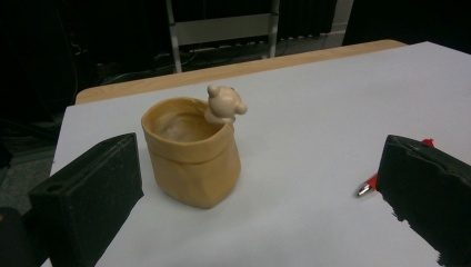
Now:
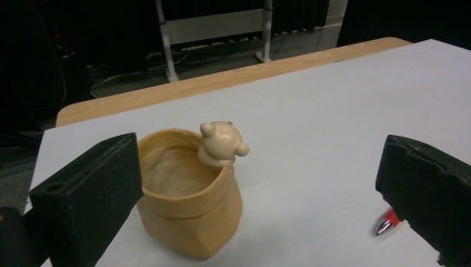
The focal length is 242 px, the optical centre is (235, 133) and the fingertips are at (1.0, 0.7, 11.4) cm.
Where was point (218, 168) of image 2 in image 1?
[221, 125]
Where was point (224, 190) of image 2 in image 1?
[225, 144]
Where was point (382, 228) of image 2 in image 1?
[362, 191]
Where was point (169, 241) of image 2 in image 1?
[176, 190]
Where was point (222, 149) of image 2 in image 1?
[225, 108]
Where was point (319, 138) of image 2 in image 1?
[315, 120]
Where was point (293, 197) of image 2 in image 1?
[287, 166]
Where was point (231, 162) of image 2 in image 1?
[232, 121]
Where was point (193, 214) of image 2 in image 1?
[199, 159]
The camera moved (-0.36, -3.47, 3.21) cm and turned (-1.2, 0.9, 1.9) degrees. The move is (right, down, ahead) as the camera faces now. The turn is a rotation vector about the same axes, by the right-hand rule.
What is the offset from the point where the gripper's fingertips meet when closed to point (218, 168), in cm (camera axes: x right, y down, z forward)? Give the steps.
In image 1: (221, 125)
Lens distortion: small
With the camera's turn undone = (221, 125) rotated by (1.2, -0.9, -1.9) degrees = (217, 120)
Shift in y = 120 - 168 = -48 px
Pixels from centre = 120 - 133 = -13 px
Depth = (focal length * move down - pixels from centre * move ahead) / shift = (242 * (-3.47) - (-13) * 3.21) / (-48) = (-839.74 - (-41.73)) / (-48) = -798.01 / (-48) = 16.6 cm
Right of the camera = (x - centre x) * depth / focal length = (218 - 235) * 16.6 / 242 = -1.2 cm
Down from the camera = (y - centre y) * depth / focal length = (168 - 133) * 16.6 / 242 = 2.4 cm
From the fingertips = (right, down, depth) - fingertips = (-1.2, 2.4, 16.6) - (1.0, 0.7, 11.4) = (-2.2, 1.7, 5.2) cm
Between the fingers? no
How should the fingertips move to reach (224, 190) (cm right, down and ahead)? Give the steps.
In image 1: (225, 144)
Lens distortion: small
With the camera's turn undone = (225, 144) rotated by (1.2, -0.9, -1.9) degrees = (221, 139)
Shift in y = 139 - 190 = -51 px
Pixels from centre = 139 - 133 = 6 px
Depth = (focal length * move down - pixels from centre * move ahead) / shift = (242 * (-3.47) - 6 * 3.21) / (-51) = (-839.74 - 19.26) / (-51) = -859 / (-51) = 16.8 cm
Right of the camera = (x - centre x) * depth / focal length = (224 - 235) * 16.8 / 242 = -0.8 cm
Down from the camera = (y - centre y) * depth / focal length = (190 - 133) * 16.8 / 242 = 4.0 cm
From the fingertips = (right, down, depth) - fingertips = (-0.8, 4.0, 16.8) - (1.0, 0.7, 11.4) = (-1.8, 3.3, 5.4) cm
Between the fingers? no
